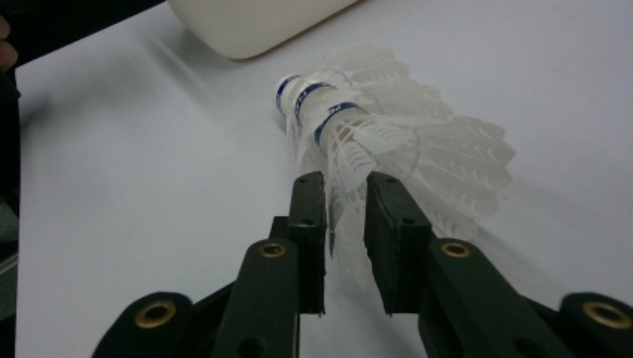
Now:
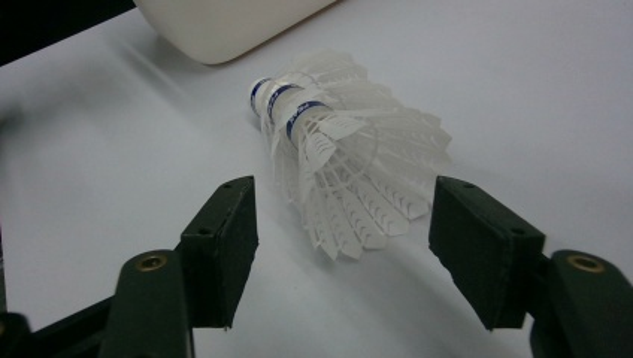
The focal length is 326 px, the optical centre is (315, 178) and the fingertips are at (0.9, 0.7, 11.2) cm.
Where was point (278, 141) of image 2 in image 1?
[307, 147]
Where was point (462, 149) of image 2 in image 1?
[518, 164]
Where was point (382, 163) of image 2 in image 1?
[424, 175]
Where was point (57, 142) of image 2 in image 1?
[80, 136]
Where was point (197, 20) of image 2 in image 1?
[224, 12]
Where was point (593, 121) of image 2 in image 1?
out of view
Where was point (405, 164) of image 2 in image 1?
[451, 179]
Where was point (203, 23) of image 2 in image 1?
[230, 15]
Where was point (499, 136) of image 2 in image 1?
[564, 149]
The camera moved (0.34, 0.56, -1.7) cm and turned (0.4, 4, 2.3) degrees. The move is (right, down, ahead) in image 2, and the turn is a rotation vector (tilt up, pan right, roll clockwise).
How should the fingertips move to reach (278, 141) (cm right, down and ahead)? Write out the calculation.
Match in image 1: (307, 147)
Lens distortion: small
Without the rotation = (307, 147) rotated by (-0.4, -4, -2.3) degrees = (283, 150)
Disparity in y = 150 - 141 = 9 px, too small to triangulate
Estimated depth ~ 15.6 cm
Right of the camera = (x - centre x) * depth / focal length = (278 - 315) * 15.6 / 326 = -1.8 cm
Down from the camera = (y - centre y) * depth / focal length = (141 - 178) * 15.6 / 326 = -1.8 cm
From the fingertips = (right, down, depth) - fingertips = (-1.8, -1.8, 15.6) - (0.9, 0.7, 11.2) = (-2.7, -2.5, 4.4) cm
Is that point where the fingertips would close? no
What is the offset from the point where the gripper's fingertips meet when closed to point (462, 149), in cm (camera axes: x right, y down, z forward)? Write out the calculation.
Match in image 1: (518, 164)
Lens distortion: small
Without the rotation = (518, 164) rotated by (-0.4, -4, -2.3) degrees = (487, 159)
Disparity in x = 487 - 462 = 25 px
Pixels from centre = 487 - 315 = 172 px
Depth = (focal length * move right - pixels from centre * move ahead) / disparity = (326 * 0.34 - 172 * (-1.7)) / 25 = (110.84 - (-292.4)) / 25 = 403.24 / 25 = 16.1 cm
Right of the camera = (x - centre x) * depth / focal length = (462 - 315) * 16.1 / 326 = 7.3 cm
Down from the camera = (y - centre y) * depth / focal length = (149 - 178) * 16.1 / 326 = -1.4 cm
From the fingertips = (right, down, depth) - fingertips = (7.3, -1.4, 16.1) - (0.9, 0.7, 11.2) = (6.4, -2.1, 4.9) cm
Is that point where the fingertips would close? no
